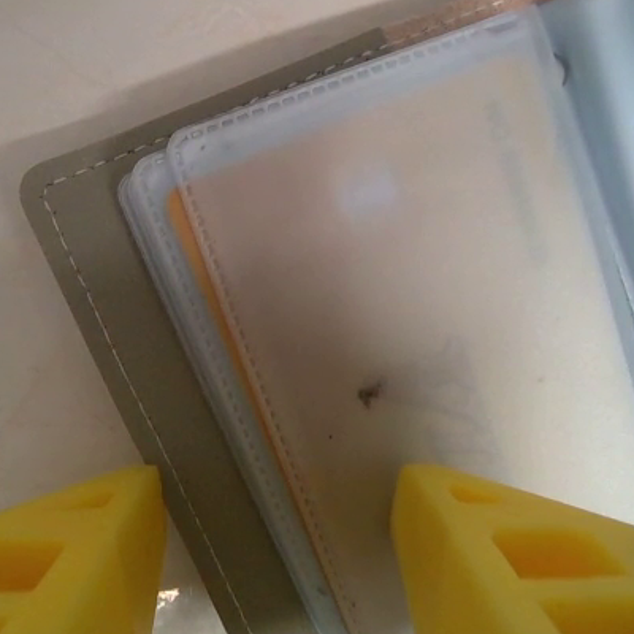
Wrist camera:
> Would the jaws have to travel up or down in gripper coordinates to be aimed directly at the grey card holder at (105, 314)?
Move up.
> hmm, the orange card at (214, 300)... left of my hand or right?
My answer: left.
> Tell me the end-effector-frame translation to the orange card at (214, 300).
It's 10 millimetres to the left, 25 millimetres up and 15 millimetres forward in the gripper's frame.
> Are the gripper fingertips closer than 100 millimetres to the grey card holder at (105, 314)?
Yes.
